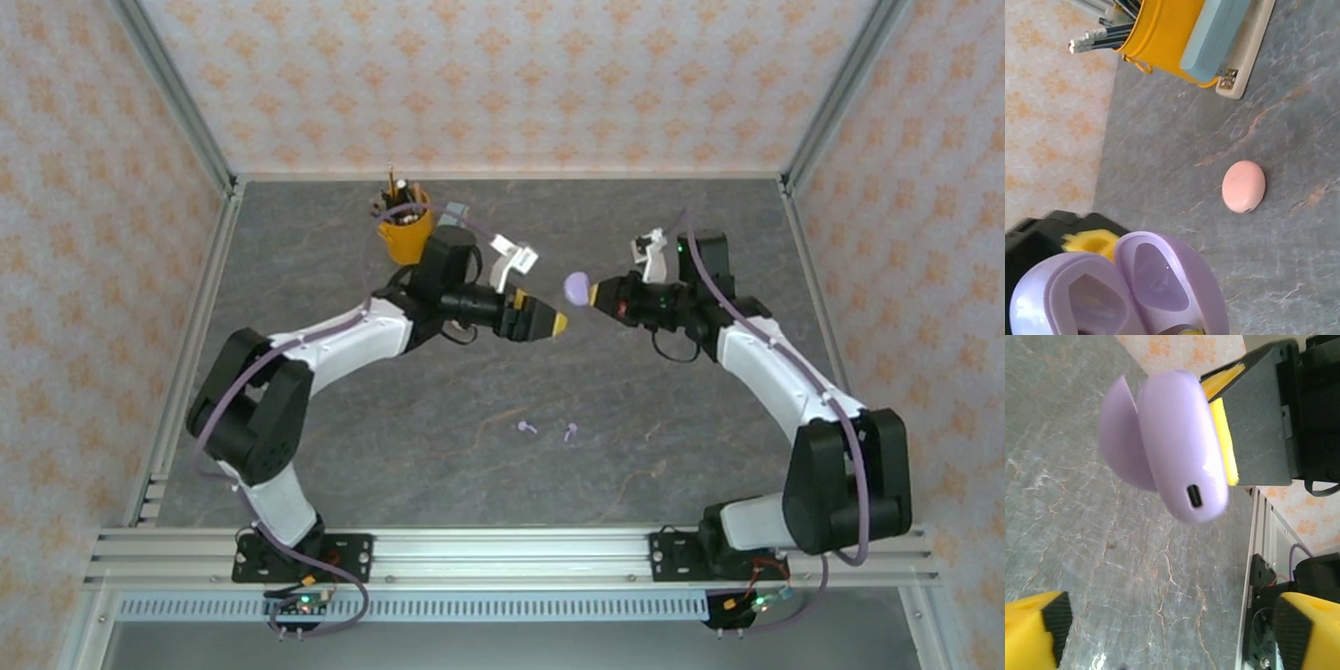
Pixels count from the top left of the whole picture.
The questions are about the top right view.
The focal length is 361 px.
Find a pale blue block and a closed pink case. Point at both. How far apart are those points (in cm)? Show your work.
Pale blue block: pixel (1214, 37), depth: about 34.3 cm
Closed pink case: pixel (1243, 186), depth: about 33.0 cm
Offset across the image: about 14.7 cm
Depth offset = 34.3 - 33.0 = 1.3 cm
Distance = sqrt(offset across the image^2 + depth offset^2) = sqrt(14.7^2 + 1.3^2) = 14.8 cm
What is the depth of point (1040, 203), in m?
0.733
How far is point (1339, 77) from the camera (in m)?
0.287
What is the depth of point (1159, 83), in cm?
55.1
